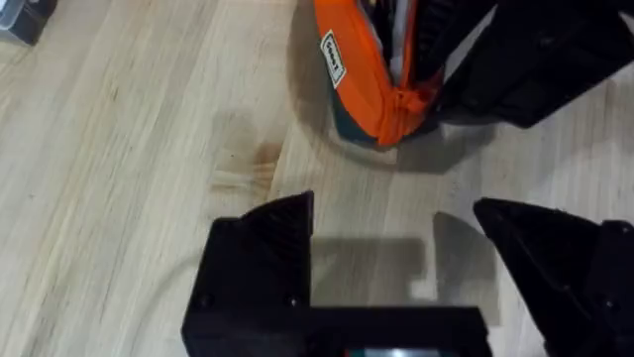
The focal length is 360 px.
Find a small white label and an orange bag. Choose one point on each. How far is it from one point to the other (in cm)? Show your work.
Small white label: at (329, 44), depth ~ 25.8 cm
Orange bag: at (386, 107), depth ~ 23.0 cm
Offset across the image ~ 6.2 cm
Depth offset = 25.8 - 23.0 = 2.8 cm
Total distance = sqrt(offset across the image**2 + depth offset**2) = sqrt(6.2**2 + 2.8**2) = 6.8 cm
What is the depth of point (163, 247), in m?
0.272
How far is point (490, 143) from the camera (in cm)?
29.2
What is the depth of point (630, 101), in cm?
30.1
